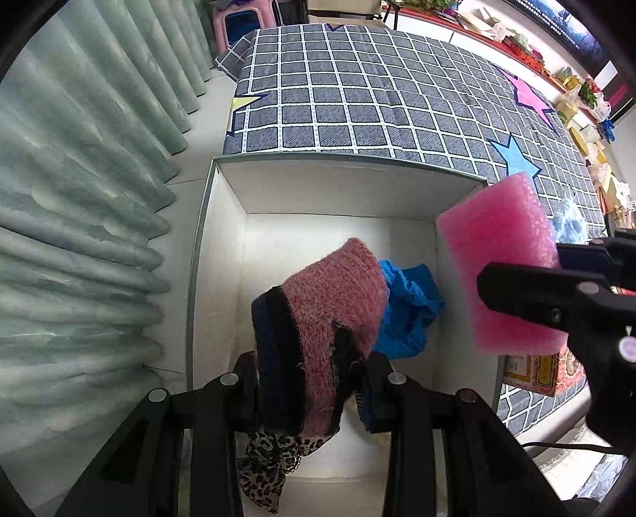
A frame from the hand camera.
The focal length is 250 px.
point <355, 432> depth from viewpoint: 19 cm
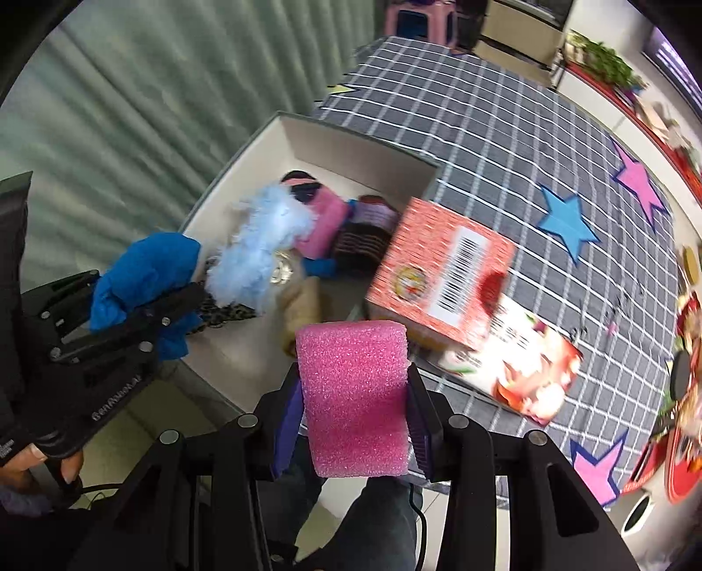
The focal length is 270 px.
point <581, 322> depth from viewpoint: 27 cm
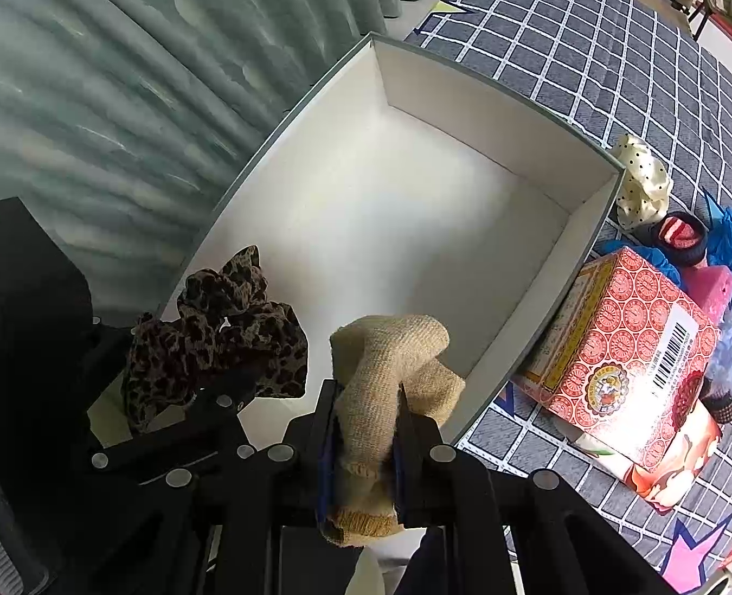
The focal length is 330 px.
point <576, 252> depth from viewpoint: 17 cm
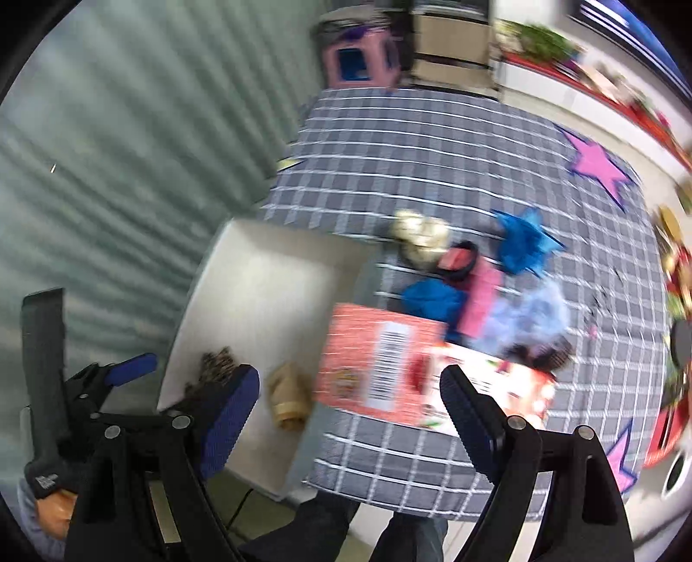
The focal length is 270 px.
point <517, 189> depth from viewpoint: 34 cm
